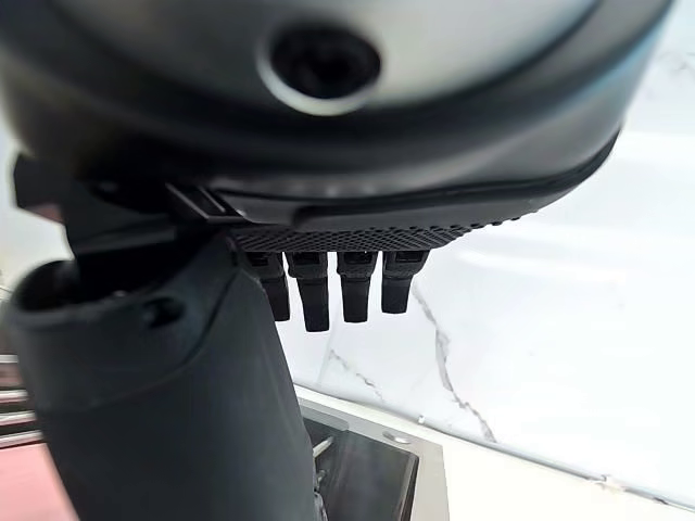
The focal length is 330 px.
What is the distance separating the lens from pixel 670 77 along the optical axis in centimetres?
42.1

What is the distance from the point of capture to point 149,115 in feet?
0.15

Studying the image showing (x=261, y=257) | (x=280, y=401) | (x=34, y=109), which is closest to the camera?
(x=34, y=109)

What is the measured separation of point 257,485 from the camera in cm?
6.1

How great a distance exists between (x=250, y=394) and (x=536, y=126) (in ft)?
0.22

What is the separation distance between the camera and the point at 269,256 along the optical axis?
0.376ft

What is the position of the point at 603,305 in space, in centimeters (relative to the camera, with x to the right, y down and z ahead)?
(33.4, 4.2, 42.9)

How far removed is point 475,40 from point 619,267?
0.51m

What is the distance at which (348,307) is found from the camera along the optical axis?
17.1 centimetres

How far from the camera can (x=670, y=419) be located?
1.296 ft

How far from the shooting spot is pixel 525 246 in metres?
0.46

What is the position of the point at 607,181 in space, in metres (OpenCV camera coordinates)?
(0.349, -0.123, 0.440)

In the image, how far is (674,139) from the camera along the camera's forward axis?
420 millimetres

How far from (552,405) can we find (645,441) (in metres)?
0.11

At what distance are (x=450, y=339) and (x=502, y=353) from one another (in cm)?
7.1

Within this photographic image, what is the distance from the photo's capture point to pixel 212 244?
0.06 meters

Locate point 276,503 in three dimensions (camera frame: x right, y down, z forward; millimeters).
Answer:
(-14, 45, 65)

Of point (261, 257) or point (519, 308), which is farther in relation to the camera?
point (519, 308)

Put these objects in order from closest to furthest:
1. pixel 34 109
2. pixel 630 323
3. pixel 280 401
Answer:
pixel 34 109 < pixel 280 401 < pixel 630 323

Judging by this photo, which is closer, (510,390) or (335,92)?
(335,92)

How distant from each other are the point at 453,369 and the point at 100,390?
0.49 metres

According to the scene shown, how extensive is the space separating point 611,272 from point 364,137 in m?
0.51

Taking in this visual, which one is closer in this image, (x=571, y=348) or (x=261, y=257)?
(x=261, y=257)
